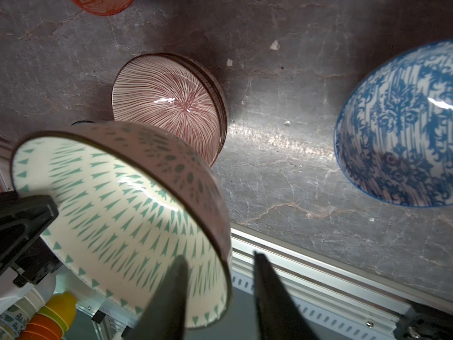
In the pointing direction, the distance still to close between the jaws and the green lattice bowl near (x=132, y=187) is 0.06 m.
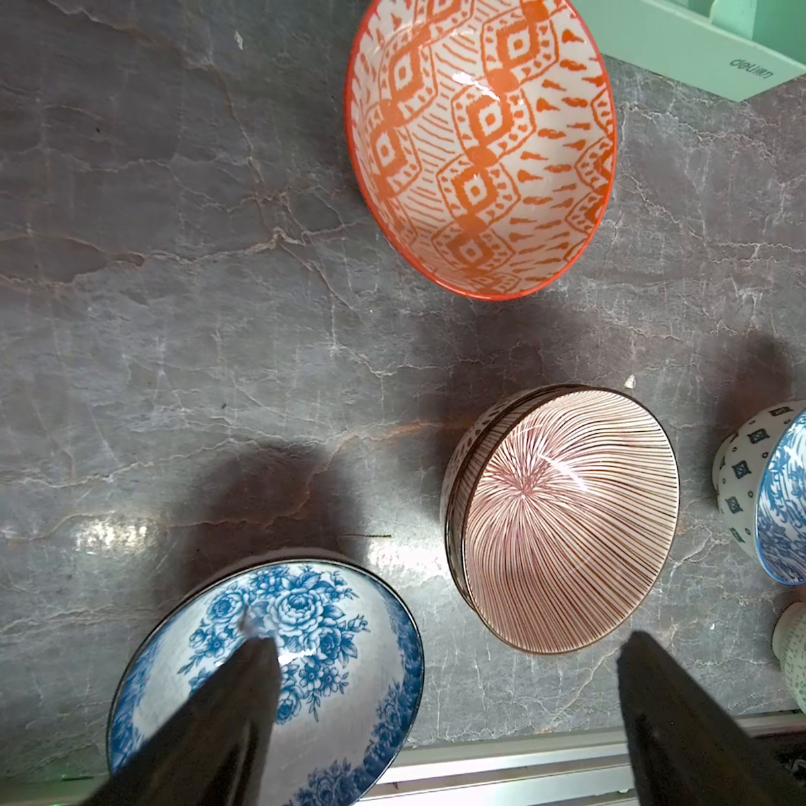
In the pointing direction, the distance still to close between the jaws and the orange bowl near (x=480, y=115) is 0.19 m.
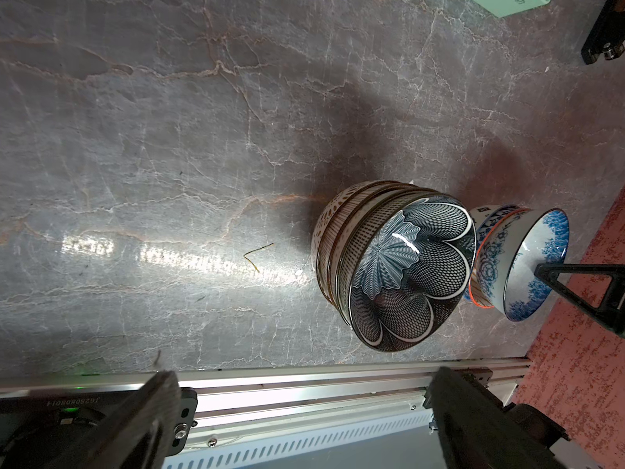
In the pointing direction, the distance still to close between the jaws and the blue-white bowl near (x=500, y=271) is 0.15 m.
